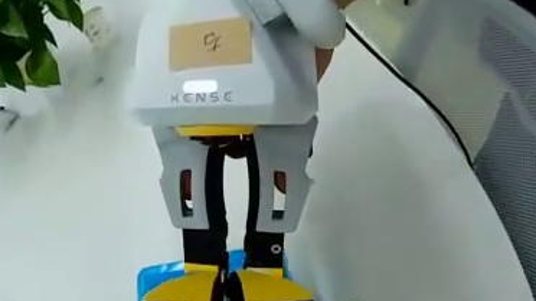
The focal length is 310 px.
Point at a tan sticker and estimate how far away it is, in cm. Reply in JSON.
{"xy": [221, 42], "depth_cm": 8.8}
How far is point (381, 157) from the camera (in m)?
0.305
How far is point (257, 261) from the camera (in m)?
0.160
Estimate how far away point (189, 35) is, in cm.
9.0
